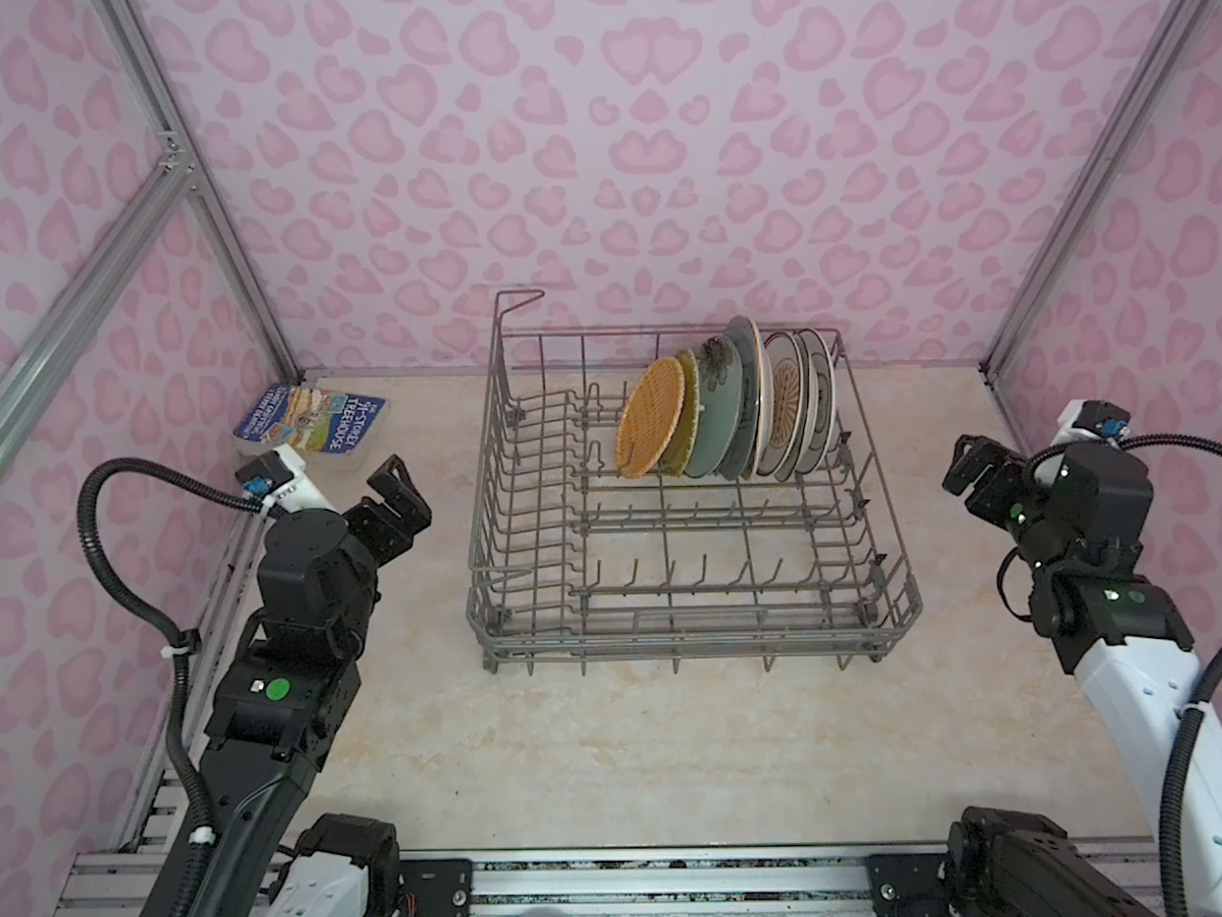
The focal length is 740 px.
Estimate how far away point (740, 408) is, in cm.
91.9
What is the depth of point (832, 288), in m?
1.151
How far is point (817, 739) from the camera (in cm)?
85.4
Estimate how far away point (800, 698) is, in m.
0.869
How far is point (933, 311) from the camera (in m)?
1.180
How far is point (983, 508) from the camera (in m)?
0.709
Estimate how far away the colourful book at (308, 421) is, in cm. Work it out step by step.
True size: about 20.6 cm
Opposite edges: (243, 412), (372, 430)
Size in the image = sqrt((372 - 243)^2 + (430 - 412)^2) = 130 px
Distance = focal length * true size / size in the image = 740 * 20.6 / 130 = 117.3 cm
